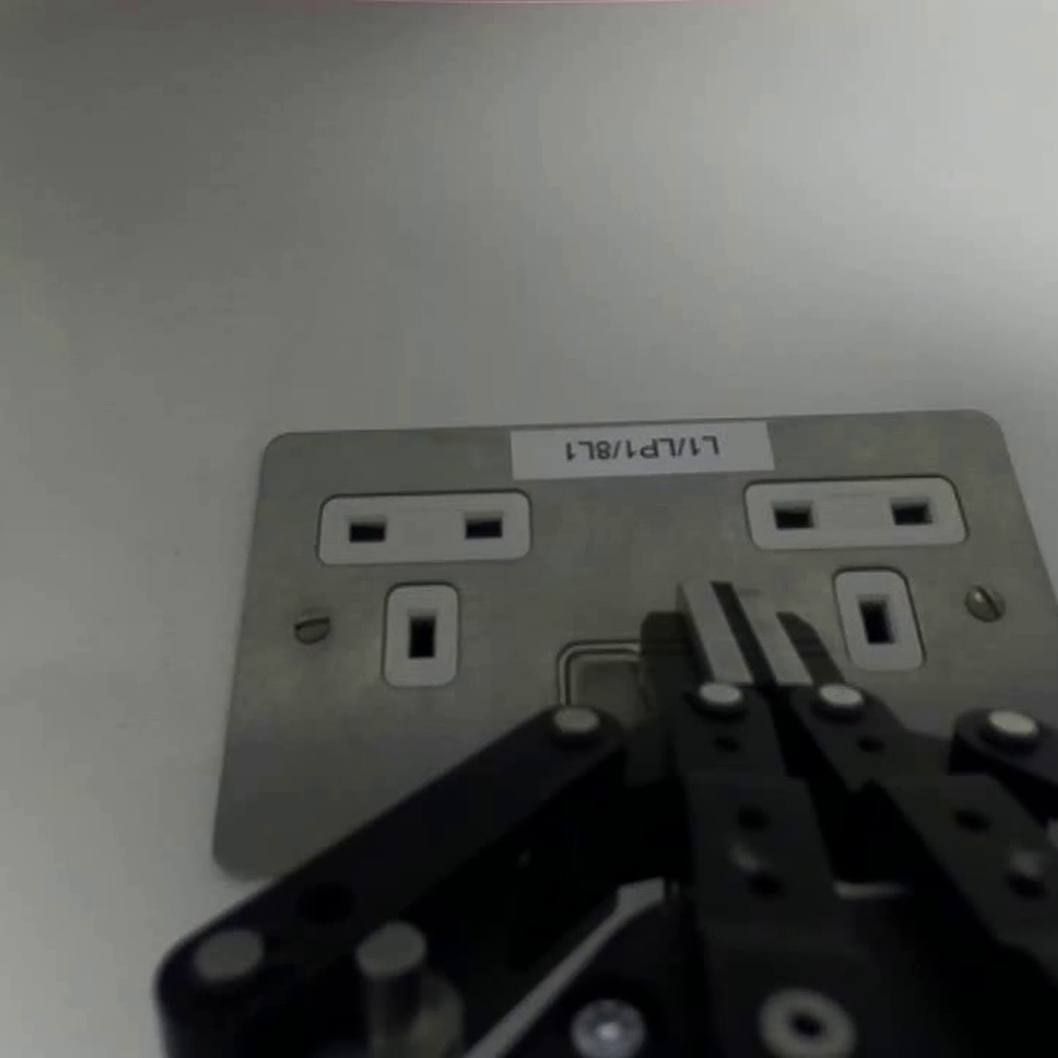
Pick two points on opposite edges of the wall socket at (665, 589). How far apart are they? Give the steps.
Real size ≈ 14.9 cm
Endpoints: (236, 662), (1031, 528)
Size in the image = √((1031 − 236)² + (662 − 528)²) = 806 px
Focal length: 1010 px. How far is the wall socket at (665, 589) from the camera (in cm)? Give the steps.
Depth = focal length × real size / size in the image = 1010 × 14.9 / 806 = 18.7 cm
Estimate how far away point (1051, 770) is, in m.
0.112
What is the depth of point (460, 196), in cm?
23.9
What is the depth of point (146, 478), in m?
0.201
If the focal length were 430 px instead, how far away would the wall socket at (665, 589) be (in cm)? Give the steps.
Depth = focal length × real size / size in the image = 430 × 14.9 / 806 = 7.9 cm
